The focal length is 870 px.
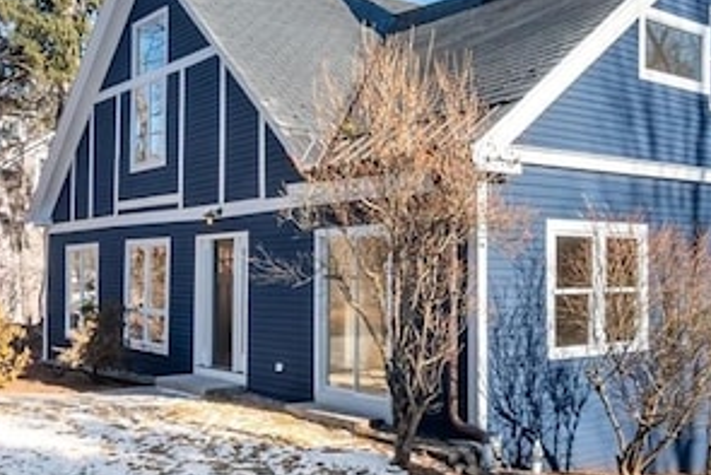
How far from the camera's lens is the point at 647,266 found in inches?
358

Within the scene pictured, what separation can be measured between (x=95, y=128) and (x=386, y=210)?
1022cm

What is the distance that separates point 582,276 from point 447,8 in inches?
255

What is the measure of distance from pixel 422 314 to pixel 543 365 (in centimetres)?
188

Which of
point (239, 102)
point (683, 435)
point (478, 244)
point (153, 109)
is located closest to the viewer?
point (478, 244)

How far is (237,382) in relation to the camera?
12.2 meters

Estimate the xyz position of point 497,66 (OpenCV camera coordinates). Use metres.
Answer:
(1.67, -2.00, 10.00)

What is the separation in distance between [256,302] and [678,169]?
18.6 ft

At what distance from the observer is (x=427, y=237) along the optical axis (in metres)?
7.63

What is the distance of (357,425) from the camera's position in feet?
30.8

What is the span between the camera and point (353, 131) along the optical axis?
7994 millimetres

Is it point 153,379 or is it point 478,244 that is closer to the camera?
point 478,244

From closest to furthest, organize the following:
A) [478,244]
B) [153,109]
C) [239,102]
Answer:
[478,244]
[239,102]
[153,109]

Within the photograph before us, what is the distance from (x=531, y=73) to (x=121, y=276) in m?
8.59

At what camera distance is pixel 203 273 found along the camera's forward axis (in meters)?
12.9

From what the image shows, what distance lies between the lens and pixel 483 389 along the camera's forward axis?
873cm

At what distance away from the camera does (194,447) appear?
330 inches

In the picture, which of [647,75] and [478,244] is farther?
[647,75]

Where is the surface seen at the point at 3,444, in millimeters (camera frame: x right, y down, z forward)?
(-3105, 1838, 8398)

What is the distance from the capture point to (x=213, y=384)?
40.6 feet

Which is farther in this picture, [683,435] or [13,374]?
[13,374]

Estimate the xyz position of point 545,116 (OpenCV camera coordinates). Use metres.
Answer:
(2.04, -1.29, 9.11)

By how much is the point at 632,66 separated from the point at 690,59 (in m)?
1.29
